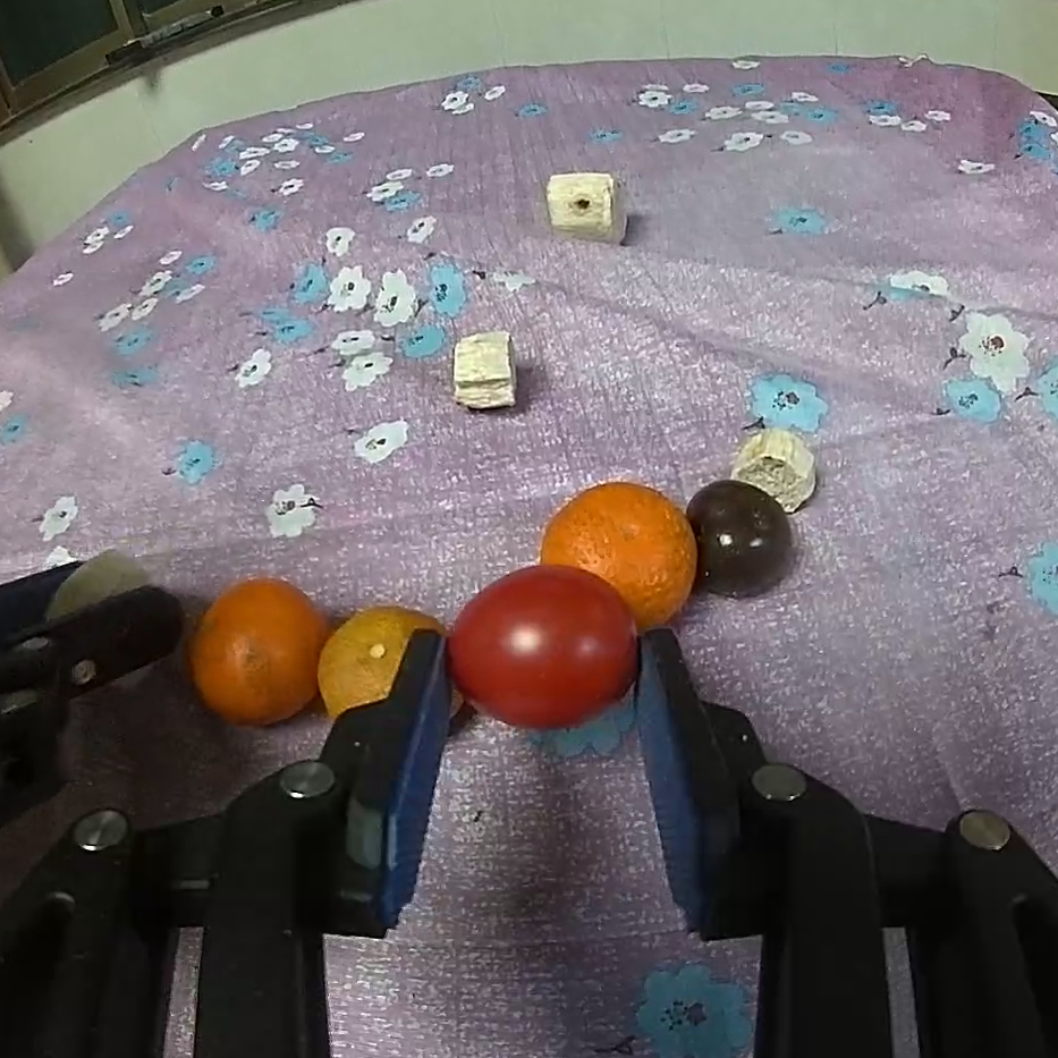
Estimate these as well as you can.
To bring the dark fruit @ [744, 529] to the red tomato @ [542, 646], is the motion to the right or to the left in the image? left
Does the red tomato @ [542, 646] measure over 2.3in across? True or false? false
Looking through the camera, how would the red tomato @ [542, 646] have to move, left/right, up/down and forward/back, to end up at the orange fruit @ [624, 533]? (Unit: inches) right 0.7in, up 0.6in, forward 1.4in
